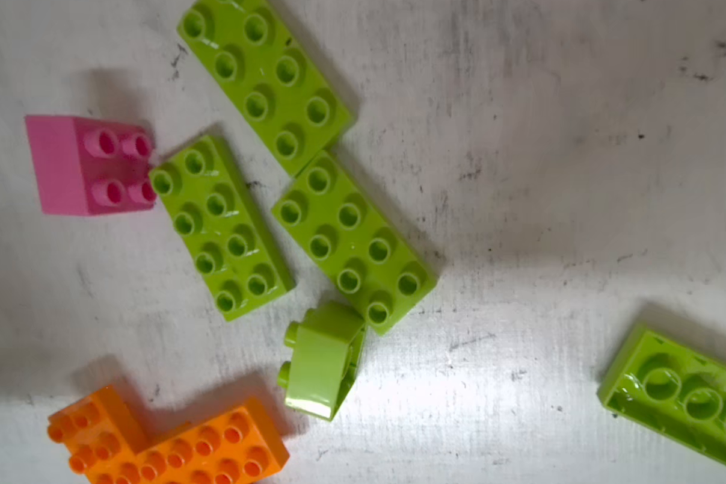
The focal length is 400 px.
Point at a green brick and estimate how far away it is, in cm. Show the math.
Location: (679, 392)
Edge pixels: (685, 445), (724, 365)
Size in pixels = sqrt((724 - 685)^2 + (445 - 365)^2) = 89 px
True size ≈ 3.2 cm
Distance from the camera = focal length * true size / size in pixels = 400 * 3.2 / 89 = 14.4 cm
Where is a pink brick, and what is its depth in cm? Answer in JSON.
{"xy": [90, 157], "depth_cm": 14.6}
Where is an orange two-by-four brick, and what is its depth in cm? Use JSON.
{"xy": [214, 456], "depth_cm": 17.8}
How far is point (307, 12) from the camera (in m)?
0.151
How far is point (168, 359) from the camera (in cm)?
19.2
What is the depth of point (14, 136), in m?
0.177
